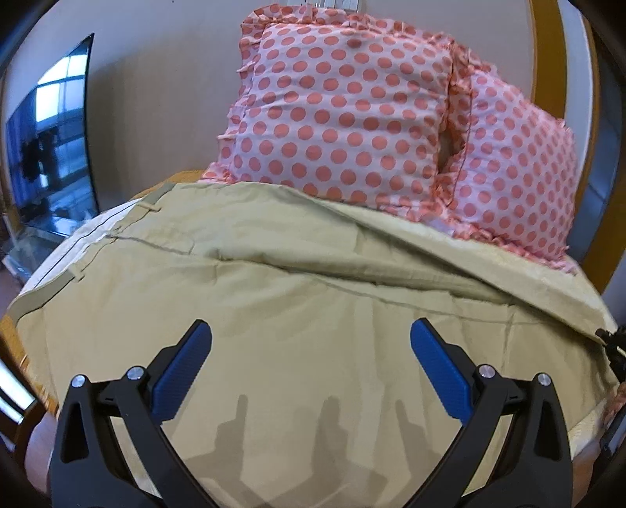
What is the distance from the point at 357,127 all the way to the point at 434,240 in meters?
0.232

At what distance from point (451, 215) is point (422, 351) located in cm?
41.3

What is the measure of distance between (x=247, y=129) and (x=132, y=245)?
295 mm

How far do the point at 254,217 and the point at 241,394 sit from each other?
256 millimetres

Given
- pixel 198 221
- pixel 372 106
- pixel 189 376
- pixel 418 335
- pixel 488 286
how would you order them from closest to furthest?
pixel 189 376
pixel 418 335
pixel 488 286
pixel 198 221
pixel 372 106

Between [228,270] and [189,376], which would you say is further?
[228,270]

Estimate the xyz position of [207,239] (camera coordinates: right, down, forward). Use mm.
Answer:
(-122, -19, 258)

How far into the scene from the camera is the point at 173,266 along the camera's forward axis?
0.736 feet

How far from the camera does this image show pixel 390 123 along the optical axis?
36.7 cm

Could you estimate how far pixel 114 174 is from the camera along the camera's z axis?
1.954ft

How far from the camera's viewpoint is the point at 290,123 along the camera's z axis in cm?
38.1

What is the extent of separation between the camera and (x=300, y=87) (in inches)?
14.20

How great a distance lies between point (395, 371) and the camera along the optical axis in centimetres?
16.5

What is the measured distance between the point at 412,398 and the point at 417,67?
1.694ft

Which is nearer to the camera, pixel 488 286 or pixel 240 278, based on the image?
pixel 240 278

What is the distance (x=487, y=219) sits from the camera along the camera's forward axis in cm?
38.3

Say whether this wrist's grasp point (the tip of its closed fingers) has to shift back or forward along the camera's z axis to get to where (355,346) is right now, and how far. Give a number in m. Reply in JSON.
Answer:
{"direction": "forward", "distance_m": 0.053}

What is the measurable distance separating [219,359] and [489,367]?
16.9cm

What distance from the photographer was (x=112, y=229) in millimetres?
260

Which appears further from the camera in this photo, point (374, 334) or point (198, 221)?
point (198, 221)

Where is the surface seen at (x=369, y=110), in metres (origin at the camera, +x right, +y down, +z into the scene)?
(0.099, -0.257, 0.360)

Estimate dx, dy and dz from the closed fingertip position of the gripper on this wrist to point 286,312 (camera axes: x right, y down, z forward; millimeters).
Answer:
(-23, 14, 74)

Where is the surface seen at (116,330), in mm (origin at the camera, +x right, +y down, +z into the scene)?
(-175, 66, 154)

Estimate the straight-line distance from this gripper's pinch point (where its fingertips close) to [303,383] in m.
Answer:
0.060

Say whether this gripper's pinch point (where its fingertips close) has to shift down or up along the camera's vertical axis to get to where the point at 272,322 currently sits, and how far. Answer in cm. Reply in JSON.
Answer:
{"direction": "down", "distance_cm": 2.1}

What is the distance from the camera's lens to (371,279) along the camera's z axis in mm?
250

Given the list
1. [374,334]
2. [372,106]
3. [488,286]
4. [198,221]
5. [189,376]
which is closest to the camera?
[189,376]
